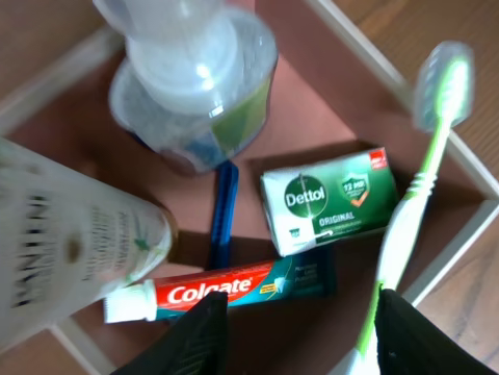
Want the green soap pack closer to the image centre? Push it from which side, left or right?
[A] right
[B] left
A
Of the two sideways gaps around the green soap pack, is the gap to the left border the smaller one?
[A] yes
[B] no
B
